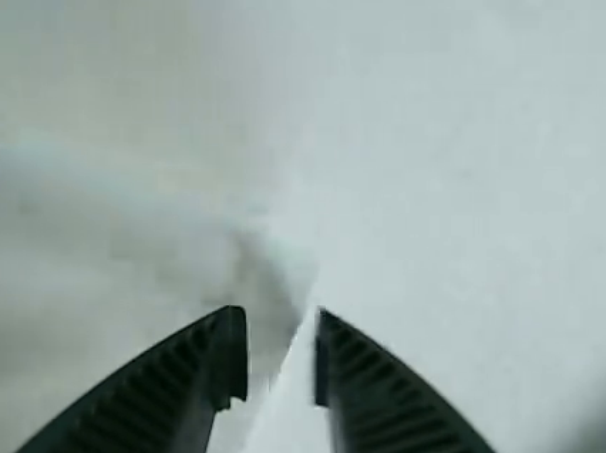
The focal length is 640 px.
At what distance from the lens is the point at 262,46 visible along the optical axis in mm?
173

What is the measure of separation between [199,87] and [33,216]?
5.4 cm

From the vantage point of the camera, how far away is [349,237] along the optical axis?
0.591ft

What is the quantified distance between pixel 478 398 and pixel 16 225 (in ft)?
0.45

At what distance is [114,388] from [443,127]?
11.8cm

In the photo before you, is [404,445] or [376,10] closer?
[404,445]

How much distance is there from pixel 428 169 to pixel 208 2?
0.07 metres

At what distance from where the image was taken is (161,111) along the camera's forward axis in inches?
6.69

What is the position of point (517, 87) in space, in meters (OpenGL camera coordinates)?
(0.060, 0.039, -0.185)

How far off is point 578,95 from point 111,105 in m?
0.13

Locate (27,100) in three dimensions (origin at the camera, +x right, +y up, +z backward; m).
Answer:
(-0.071, 0.033, -0.164)

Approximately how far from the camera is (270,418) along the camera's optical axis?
0.592 feet

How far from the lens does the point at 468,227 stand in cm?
18.5

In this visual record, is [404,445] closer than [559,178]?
Yes

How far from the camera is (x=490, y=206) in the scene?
18.6cm

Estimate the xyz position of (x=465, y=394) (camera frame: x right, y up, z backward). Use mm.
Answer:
(48, -49, -189)

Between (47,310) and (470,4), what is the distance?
0.14 m

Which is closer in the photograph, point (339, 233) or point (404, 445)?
point (404, 445)

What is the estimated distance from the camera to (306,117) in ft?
0.58

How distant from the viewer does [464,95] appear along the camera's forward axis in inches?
7.19

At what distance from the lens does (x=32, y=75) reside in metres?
0.16
